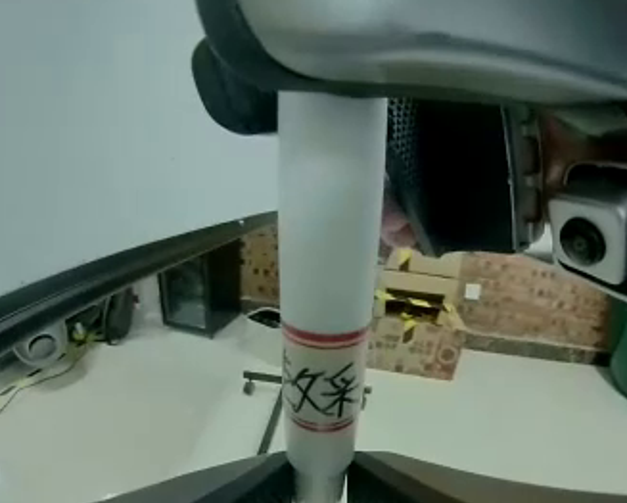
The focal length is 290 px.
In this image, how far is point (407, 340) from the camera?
1339 millimetres

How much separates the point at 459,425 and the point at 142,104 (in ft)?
4.549

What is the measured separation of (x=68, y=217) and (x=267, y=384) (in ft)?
4.239

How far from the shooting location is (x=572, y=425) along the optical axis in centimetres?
93.9

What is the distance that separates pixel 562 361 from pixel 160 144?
2348 millimetres

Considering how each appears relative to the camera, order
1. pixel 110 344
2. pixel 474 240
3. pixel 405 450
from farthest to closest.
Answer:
pixel 110 344, pixel 405 450, pixel 474 240

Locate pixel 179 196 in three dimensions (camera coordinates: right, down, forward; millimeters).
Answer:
(-89, -38, 186)

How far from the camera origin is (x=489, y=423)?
1.010 meters

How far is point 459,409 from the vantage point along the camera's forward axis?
43.57 inches

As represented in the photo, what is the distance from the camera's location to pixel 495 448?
0.873 metres

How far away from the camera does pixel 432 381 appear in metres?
1.325

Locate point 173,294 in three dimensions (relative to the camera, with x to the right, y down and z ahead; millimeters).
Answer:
(-841, 242, 1631)

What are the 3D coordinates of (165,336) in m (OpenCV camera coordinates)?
(-0.873, 0.481, 1.547)

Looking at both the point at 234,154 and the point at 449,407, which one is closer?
the point at 234,154

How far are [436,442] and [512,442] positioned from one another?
35.4 cm

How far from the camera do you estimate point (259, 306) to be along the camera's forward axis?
1.936 metres

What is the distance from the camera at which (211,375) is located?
125.7 centimetres

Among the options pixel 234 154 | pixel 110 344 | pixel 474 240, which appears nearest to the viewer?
pixel 474 240

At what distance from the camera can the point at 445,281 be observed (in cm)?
127.4

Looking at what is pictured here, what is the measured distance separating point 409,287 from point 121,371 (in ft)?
4.784

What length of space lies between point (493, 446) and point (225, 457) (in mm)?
1047

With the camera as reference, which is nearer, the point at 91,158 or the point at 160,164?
the point at 91,158

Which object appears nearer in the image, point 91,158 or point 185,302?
point 91,158
